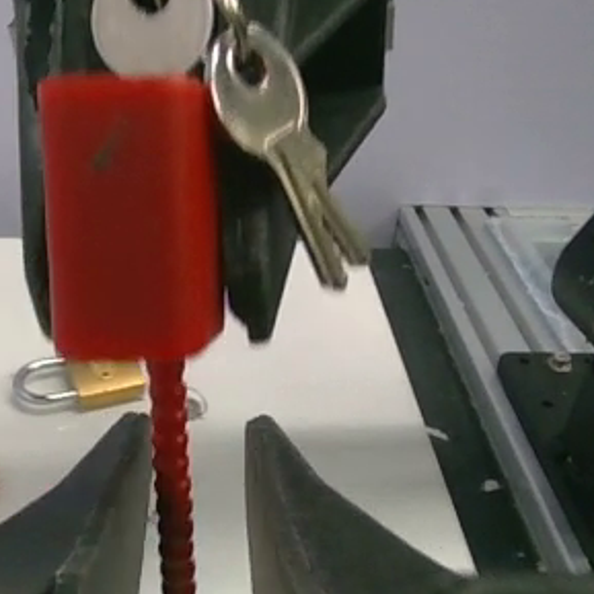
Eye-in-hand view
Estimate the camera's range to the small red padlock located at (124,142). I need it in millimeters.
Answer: 81 millimeters.
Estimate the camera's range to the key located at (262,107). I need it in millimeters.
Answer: 93 millimeters.
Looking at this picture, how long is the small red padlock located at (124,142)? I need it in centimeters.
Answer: 3.0 centimeters.
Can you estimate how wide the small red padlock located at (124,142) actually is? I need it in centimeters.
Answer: 2.0 centimeters.
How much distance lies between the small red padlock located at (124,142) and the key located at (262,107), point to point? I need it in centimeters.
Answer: 2.0 centimeters.
